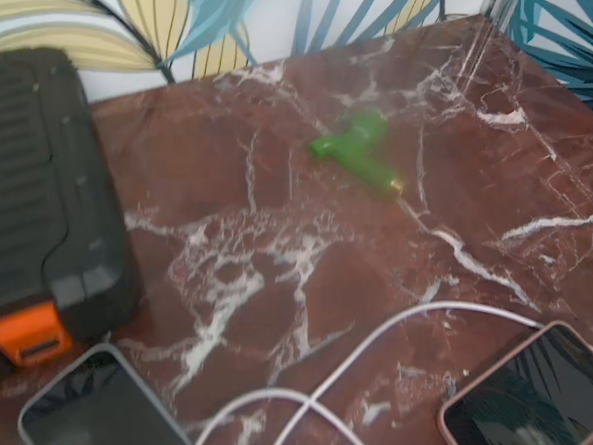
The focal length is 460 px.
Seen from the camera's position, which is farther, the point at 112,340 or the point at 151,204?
the point at 151,204

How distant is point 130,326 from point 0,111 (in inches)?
8.01

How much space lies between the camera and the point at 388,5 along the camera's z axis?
64.2cm

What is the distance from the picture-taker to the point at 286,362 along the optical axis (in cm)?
37.2

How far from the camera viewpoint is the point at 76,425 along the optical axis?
1.058 ft

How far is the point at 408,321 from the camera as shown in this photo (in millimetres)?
403

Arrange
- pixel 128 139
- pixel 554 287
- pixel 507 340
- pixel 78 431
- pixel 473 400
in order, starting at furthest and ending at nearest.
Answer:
pixel 128 139, pixel 554 287, pixel 507 340, pixel 473 400, pixel 78 431

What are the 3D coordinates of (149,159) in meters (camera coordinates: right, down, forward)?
(-0.153, -0.062, 0.471)

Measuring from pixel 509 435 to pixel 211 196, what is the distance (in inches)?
12.46

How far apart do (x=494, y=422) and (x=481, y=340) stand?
66mm

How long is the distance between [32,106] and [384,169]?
331mm

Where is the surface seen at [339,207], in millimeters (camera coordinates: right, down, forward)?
(44, -16, 463)

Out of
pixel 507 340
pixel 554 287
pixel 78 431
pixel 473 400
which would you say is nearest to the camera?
pixel 78 431

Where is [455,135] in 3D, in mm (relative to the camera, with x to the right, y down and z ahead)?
(190, -99, 541)

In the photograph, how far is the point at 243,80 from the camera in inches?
21.92

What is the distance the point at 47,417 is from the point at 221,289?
0.151 m

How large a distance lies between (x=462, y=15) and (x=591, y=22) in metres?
0.188

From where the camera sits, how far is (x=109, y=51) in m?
0.496

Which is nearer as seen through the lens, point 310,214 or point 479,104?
point 310,214

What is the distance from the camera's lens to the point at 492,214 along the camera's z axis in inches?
18.88

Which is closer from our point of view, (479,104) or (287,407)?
(287,407)

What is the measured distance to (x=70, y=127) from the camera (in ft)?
1.252

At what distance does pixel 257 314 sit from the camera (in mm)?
391
